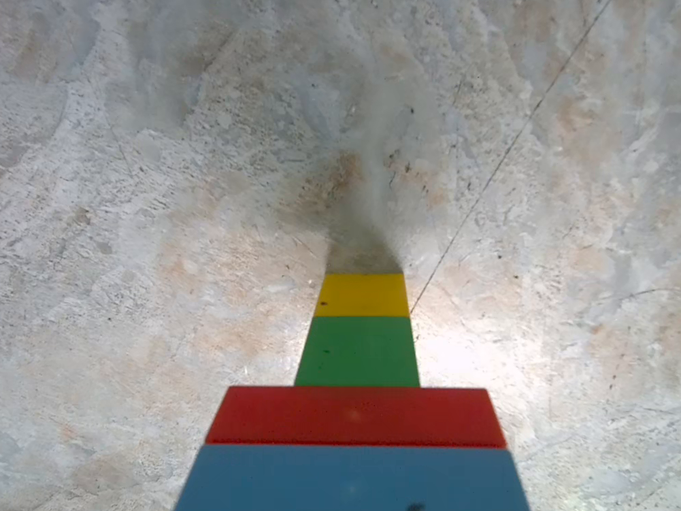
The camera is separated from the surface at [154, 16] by 6.4 inches.
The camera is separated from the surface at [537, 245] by 6.9 inches.
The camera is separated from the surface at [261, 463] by 3.3 inches.
